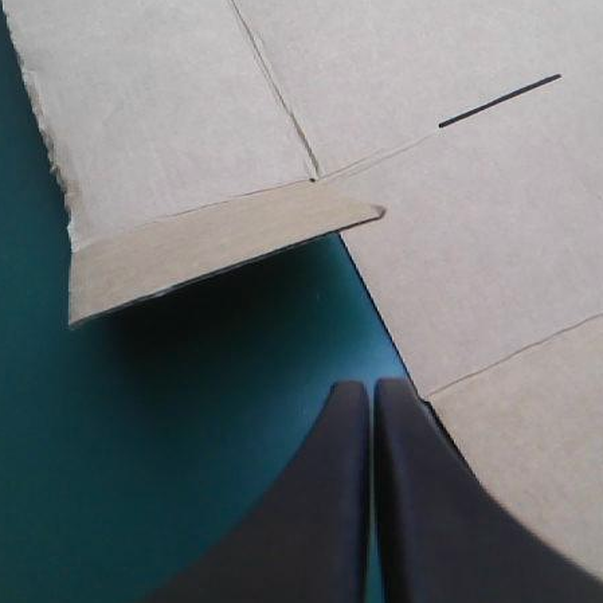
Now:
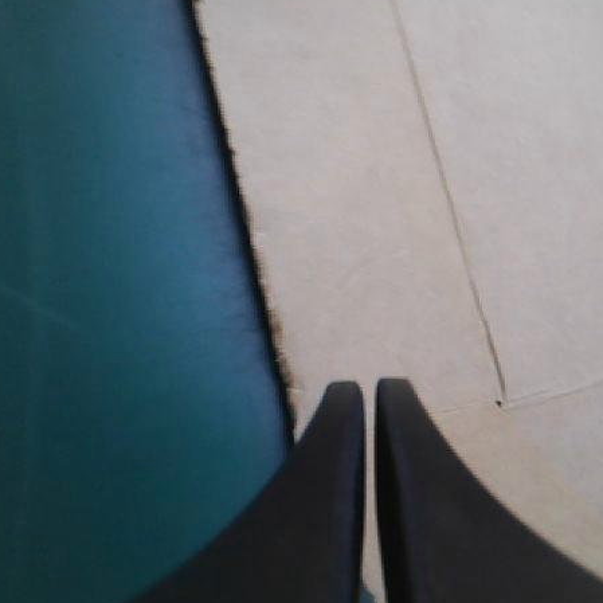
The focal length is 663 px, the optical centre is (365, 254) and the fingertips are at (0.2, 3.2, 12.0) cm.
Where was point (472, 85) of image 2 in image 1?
out of view
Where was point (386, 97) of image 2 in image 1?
out of view
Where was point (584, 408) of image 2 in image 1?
[411, 165]
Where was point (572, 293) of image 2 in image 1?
[387, 71]
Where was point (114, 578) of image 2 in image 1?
out of view
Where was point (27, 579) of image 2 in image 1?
out of view
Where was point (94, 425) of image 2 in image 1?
out of view
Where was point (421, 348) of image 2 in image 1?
[213, 143]
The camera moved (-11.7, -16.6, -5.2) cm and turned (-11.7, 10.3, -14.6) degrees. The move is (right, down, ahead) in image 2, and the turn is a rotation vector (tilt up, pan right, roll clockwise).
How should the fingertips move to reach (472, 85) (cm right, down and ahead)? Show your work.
Same point in image 1: out of view, so can't triangulate
Depth by eye ≈ 33.6 cm
Right of the camera = (x - centre x) · depth / focal length = (472 - 365) · 33.6 / 663 = 5.4 cm
Down from the camera = (y - centre y) · depth / focal length = (85 - 254) · 33.6 / 663 = -8.6 cm
Offset = (right, down, depth) - fingertips = (5.4, -8.6, 33.6) - (0.2, 3.2, 12.0) = (5.2, -11.8, 21.6) cm
If I closed now, would that point be between the fingertips? no
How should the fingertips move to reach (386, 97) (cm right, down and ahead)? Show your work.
Same point in image 1: out of view, so can't triangulate
Depth by eye ≈ 32.4 cm
Right of the camera = (x - centre x) · depth / focal length = (386 - 365) · 32.4 / 663 = 1.0 cm
Down from the camera = (y - centre y) · depth / focal length = (97 - 254) · 32.4 / 663 = -7.7 cm
Offset = (right, down, depth) - fingertips = (1.0, -7.7, 32.4) - (0.2, 3.2, 12.0) = (0.8, -10.9, 20.4) cm
If I closed now, would that point be between the fingertips? no
